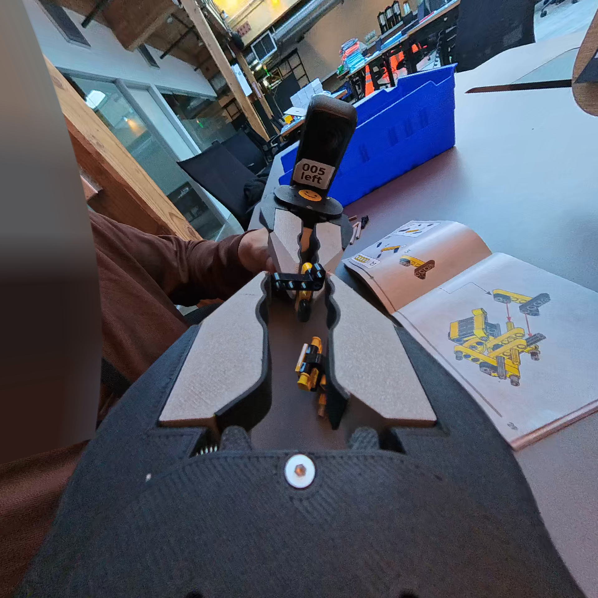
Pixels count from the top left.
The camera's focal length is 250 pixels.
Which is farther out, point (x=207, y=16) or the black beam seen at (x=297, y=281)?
Point (x=207, y=16).
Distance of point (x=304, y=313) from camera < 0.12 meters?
No.
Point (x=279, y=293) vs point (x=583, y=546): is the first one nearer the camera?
No.
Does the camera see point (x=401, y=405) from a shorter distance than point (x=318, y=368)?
Yes.
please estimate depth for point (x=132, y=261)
Approx. 0.351 meters.
